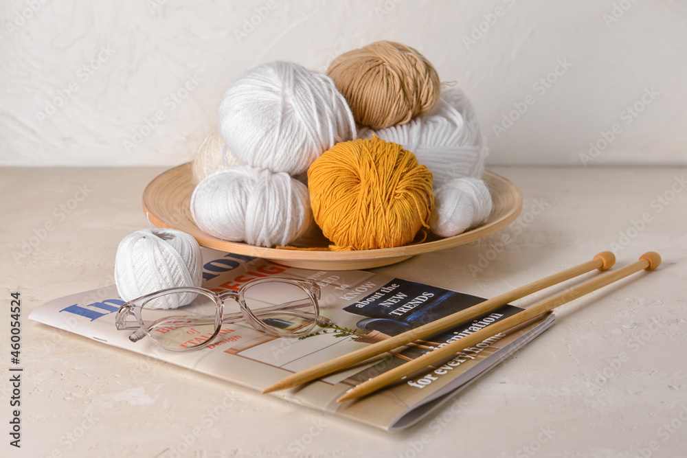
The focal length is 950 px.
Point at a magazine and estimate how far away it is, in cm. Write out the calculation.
Position in the image: (350, 330)
Edge pixels: (33, 314), (548, 326)
Span in the image = sqrt((548 - 33)**2 + (326 - 314)**2) = 515 px
Actual span ~ 33.6 cm
Depth = focal length * actual span / span in the image = 950 * 33.6 / 515 = 62.0 cm
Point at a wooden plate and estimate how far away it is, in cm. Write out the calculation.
Position in the image: (178, 215)
Edge pixels: (148, 215), (508, 224)
Span in the image = sqrt((508 - 148)**2 + (224 - 215)**2) = 360 px
Actual span ~ 28.3 cm
Depth = focal length * actual span / span in the image = 950 * 28.3 / 360 = 74.7 cm
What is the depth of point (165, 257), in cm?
65.1
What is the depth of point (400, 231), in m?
0.687
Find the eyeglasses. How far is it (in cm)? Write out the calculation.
Position in the image: (214, 312)
Edge pixels: (115, 323), (317, 304)
Span in the image = sqrt((317 - 115)**2 + (323 - 304)**2) = 203 px
Actual span ~ 13.7 cm
Depth = focal length * actual span / span in the image = 950 * 13.7 / 203 = 64.1 cm
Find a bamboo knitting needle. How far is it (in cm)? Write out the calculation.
Position in the image: (441, 323)
Edge pixels: (262, 391), (614, 257)
Span in the image = sqrt((614 - 262)**2 + (391 - 257)**2) = 377 px
Actual span ~ 24.1 cm
Depth = focal length * actual span / span in the image = 950 * 24.1 / 377 = 60.7 cm
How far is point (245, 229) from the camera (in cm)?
69.9
